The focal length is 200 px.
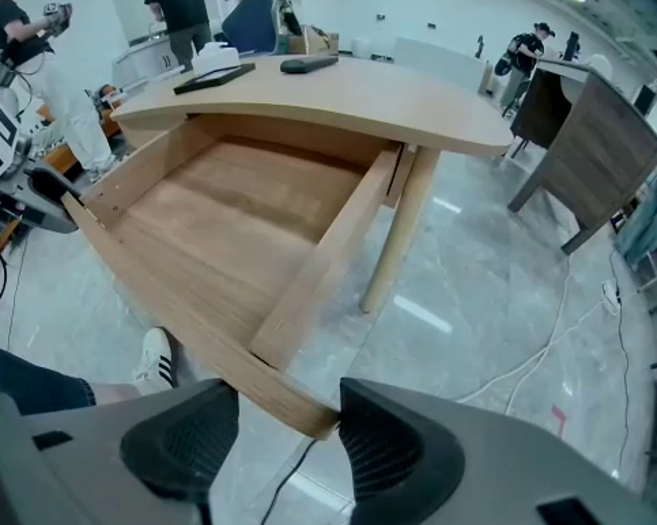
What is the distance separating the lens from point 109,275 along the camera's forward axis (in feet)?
1.633

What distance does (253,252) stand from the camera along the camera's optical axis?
18.4cm

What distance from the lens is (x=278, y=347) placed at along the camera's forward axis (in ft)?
0.344

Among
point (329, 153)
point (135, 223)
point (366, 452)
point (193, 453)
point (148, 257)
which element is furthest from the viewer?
point (329, 153)

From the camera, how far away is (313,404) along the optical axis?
91mm

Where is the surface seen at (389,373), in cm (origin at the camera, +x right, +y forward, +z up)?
(15.8, 46.2, -26.7)

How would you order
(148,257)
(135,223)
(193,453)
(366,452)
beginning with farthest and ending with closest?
(135,223)
(148,257)
(366,452)
(193,453)

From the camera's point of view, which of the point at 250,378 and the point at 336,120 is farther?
the point at 336,120

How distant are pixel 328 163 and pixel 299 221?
13.2 centimetres

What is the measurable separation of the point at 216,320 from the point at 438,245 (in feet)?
2.383

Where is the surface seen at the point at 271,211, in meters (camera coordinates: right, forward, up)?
(-0.061, 0.215, 0.057)

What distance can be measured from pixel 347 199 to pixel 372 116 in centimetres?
9.1

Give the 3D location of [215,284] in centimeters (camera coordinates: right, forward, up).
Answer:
(-9.9, 16.1, -1.9)

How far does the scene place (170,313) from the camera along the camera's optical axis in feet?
0.314

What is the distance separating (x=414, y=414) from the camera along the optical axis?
0.210 feet

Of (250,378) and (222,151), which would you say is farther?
(222,151)

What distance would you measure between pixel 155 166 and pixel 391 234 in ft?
1.258

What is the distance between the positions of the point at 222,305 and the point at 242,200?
13.1 cm

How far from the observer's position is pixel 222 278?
16.5 centimetres

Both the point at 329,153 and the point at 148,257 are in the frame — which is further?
the point at 329,153

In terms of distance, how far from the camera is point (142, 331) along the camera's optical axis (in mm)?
427

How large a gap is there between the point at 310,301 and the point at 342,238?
0.155 feet

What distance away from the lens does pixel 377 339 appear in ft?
1.654
